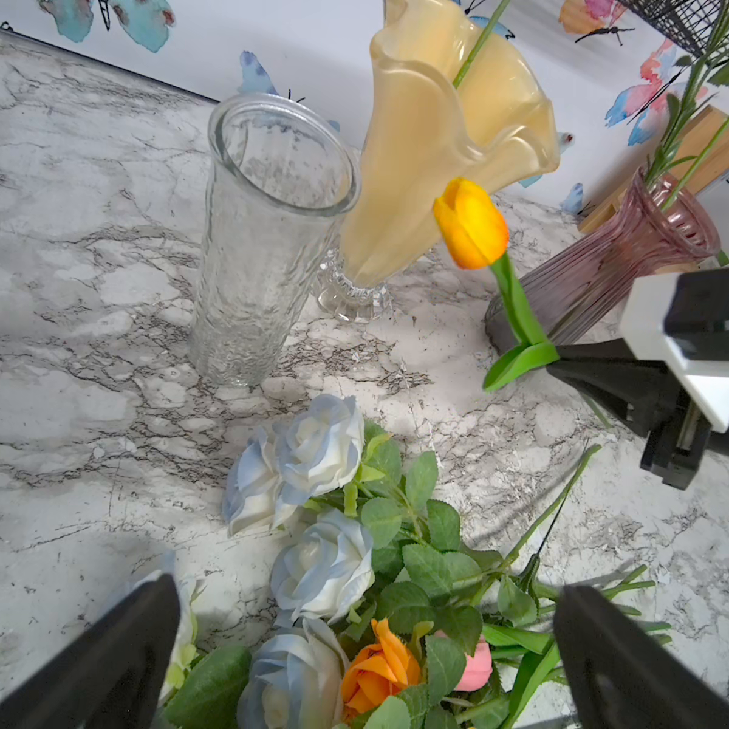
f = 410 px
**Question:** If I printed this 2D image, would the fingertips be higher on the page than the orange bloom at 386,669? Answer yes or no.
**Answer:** yes

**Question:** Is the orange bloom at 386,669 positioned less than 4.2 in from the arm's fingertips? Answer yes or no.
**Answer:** no

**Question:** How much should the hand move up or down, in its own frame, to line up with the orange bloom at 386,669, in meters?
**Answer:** down: 0.14 m

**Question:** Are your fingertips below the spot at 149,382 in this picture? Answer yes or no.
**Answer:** yes

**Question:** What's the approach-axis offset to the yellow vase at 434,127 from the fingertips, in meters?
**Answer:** 0.20 m

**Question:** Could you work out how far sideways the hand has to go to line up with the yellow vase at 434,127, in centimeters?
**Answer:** right: 4 cm

